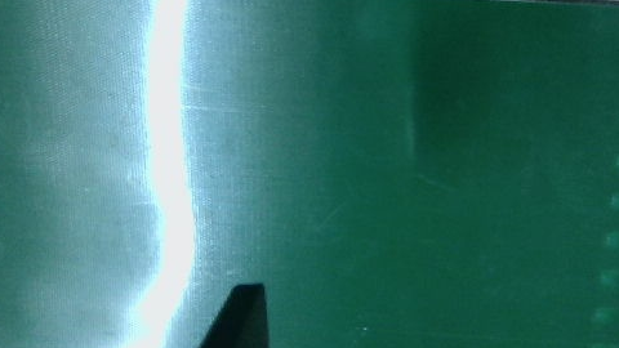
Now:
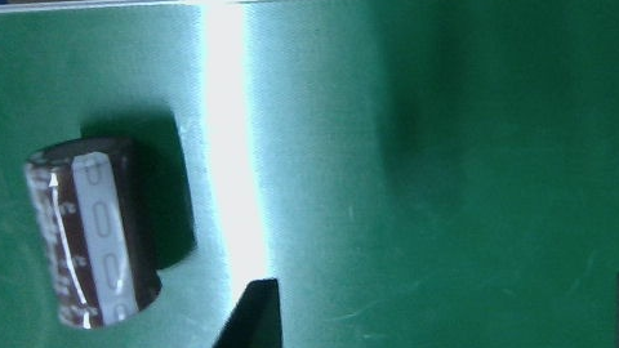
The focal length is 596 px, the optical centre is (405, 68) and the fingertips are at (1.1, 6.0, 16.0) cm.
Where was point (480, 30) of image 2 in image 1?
[381, 27]
